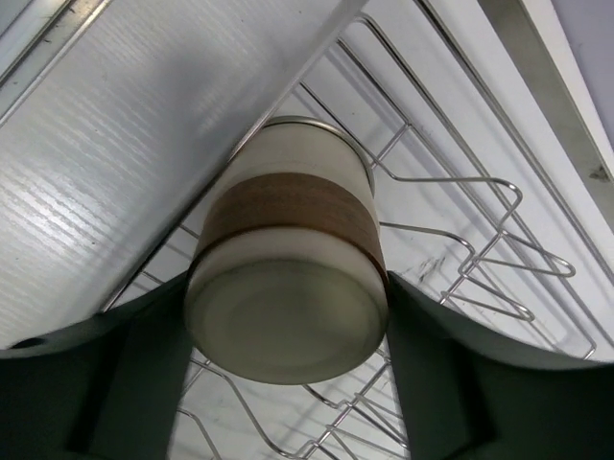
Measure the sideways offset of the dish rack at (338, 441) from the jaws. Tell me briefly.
3.3 cm right, roughly.
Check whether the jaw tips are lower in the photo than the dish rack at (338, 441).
No.
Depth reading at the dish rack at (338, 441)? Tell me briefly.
30.8 cm from the camera.
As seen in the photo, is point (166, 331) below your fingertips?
Yes.
